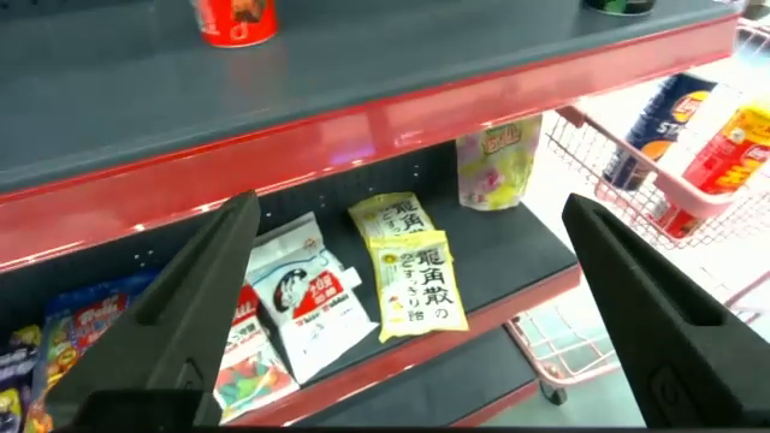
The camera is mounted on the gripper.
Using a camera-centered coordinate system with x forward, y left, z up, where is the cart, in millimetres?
(1110, -495, -302)

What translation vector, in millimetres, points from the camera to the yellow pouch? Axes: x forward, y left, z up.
(606, -52, -107)

